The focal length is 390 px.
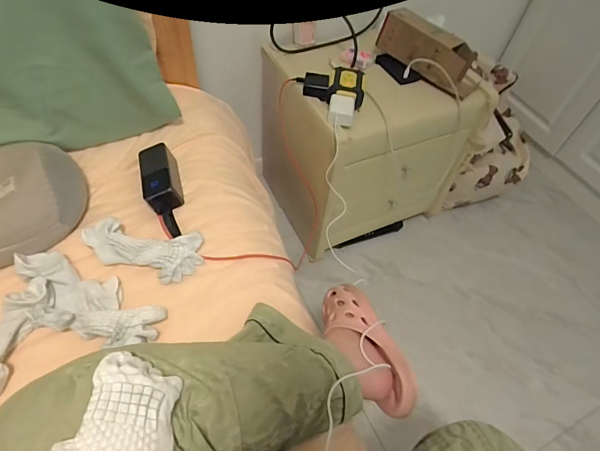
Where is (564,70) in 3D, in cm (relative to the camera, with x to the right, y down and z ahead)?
(91.3, -53.4, 134.1)

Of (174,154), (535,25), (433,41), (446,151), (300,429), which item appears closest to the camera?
(300,429)

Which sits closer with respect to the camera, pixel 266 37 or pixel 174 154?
pixel 174 154

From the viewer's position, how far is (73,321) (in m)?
0.53

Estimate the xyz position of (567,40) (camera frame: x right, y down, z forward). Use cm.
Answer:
(90.3, -62.4, 131.2)

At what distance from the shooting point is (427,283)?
1205mm

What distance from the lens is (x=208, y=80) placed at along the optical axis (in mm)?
1045

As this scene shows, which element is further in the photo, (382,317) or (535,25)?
(535,25)

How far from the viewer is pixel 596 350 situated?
1.15 meters

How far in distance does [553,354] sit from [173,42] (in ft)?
4.22

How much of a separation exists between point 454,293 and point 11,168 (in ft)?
3.70

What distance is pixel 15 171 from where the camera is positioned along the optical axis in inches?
23.35

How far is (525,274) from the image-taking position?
1246mm

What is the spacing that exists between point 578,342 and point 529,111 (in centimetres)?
81.6

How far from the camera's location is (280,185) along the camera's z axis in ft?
4.07

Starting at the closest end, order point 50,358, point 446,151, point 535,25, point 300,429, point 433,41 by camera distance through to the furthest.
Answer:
1. point 300,429
2. point 50,358
3. point 433,41
4. point 446,151
5. point 535,25

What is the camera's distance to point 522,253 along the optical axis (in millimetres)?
1309

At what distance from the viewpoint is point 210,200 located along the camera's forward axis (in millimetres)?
691

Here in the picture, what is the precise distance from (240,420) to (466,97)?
2.948ft

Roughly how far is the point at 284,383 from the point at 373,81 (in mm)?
788

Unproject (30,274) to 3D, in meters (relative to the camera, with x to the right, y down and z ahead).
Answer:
(-0.385, 0.070, 0.555)

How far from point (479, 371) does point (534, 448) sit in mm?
200

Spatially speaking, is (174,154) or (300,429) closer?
(300,429)
